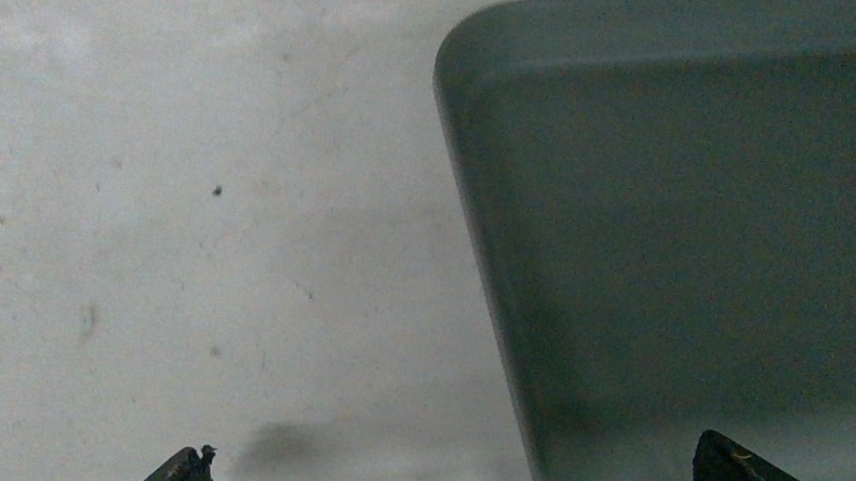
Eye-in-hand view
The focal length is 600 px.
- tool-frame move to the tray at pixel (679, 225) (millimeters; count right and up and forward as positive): [+62, +17, +62]
